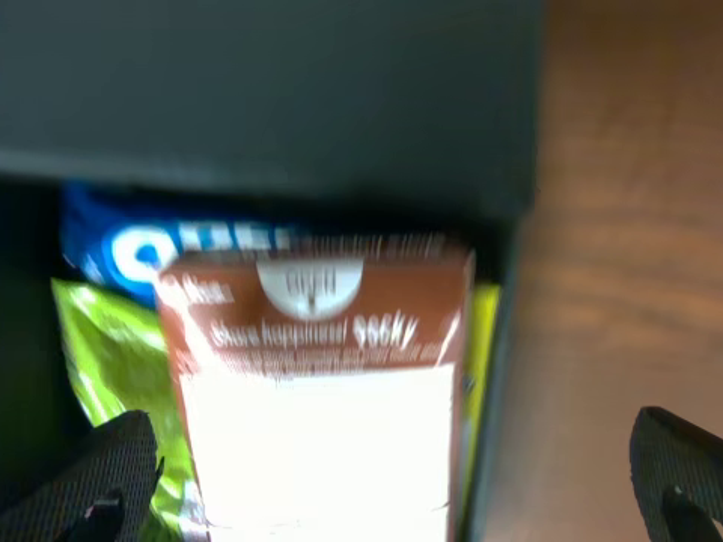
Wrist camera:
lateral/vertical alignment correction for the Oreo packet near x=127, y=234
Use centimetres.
Left by 10.5 centimetres and up by 0.2 centimetres.
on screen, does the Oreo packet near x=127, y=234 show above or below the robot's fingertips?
Above.
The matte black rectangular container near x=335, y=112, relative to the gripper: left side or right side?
Left.
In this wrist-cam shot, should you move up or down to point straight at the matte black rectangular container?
Up.
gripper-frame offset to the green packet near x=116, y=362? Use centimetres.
Left by 11.3 centimetres, down by 4.8 centimetres and forward by 9.6 centimetres.
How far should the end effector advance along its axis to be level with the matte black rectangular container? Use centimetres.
7.8 centimetres.
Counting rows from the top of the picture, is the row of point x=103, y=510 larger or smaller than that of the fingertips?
Larger.
